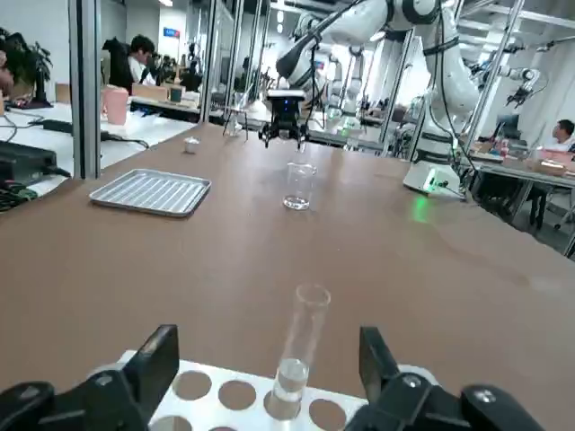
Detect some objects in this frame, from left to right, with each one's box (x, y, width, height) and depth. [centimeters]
1. black power strip: [35, 119, 114, 30]; 118.9 cm
2. silver metal tray: [90, 169, 121, 48]; 77.2 cm
3. pink cup: [102, 86, 26, 39]; 146.5 cm
4. cardboard box: [132, 84, 37, 17]; 258.7 cm
5. small white container: [184, 137, 15, 17]; 119.4 cm
6. clear glass test tube: [267, 284, 64, 136]; 17.7 cm
7. cardboard box: [526, 160, 41, 17]; 275.8 cm

